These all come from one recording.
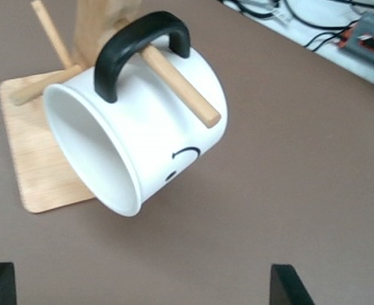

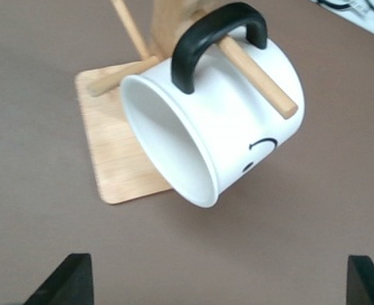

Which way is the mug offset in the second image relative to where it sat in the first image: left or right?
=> Right
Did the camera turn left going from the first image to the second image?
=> Yes
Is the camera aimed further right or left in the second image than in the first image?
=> Left
